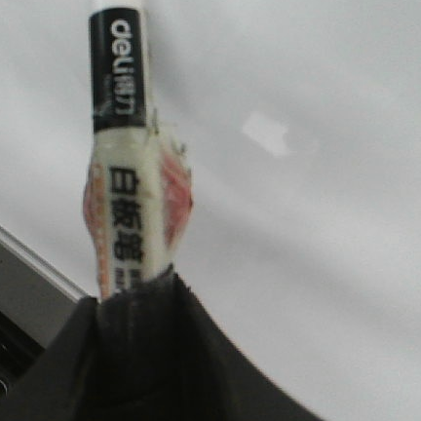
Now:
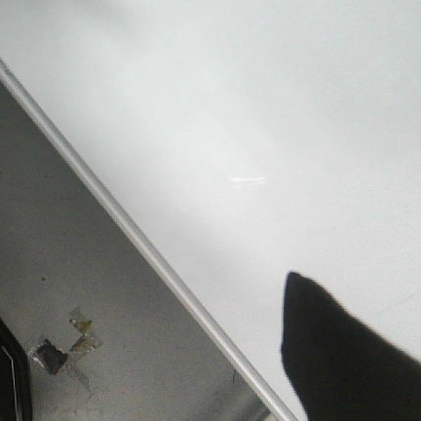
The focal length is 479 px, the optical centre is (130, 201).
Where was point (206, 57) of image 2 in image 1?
hidden
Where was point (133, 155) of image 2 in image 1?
hidden
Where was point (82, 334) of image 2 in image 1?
hidden
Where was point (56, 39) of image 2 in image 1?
out of view
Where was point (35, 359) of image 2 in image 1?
hidden
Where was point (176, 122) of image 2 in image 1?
hidden
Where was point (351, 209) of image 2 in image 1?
out of view
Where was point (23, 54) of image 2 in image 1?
out of view
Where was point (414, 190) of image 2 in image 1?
out of view
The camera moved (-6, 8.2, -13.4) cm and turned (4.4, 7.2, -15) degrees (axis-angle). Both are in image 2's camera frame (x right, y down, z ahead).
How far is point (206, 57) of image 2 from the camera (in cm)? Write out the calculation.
Same point in image 1: hidden, so can't triangulate
Depth by eye ≈ 33.3 cm
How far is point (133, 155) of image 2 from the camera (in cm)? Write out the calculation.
Same point in image 1: hidden, so can't triangulate
Depth by eye ≈ 40.8 cm
